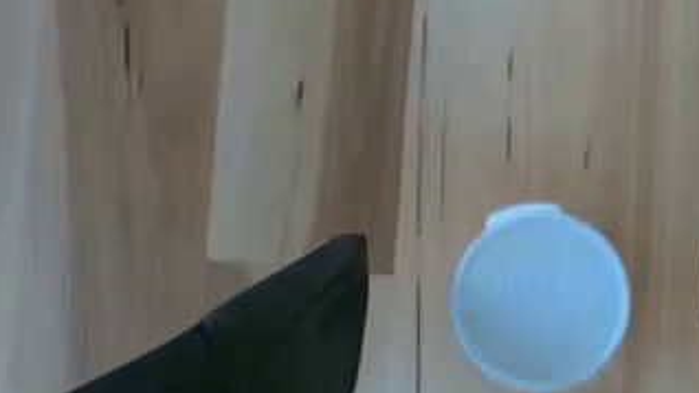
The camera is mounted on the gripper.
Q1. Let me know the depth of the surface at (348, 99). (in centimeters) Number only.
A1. 16.7

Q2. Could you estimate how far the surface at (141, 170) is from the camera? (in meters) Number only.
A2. 0.177

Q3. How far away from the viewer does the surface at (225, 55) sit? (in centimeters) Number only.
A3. 17.2

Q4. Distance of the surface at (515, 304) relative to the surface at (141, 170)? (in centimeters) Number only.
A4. 10.4

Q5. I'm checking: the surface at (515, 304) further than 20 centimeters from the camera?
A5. no

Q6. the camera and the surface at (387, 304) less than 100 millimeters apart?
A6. no

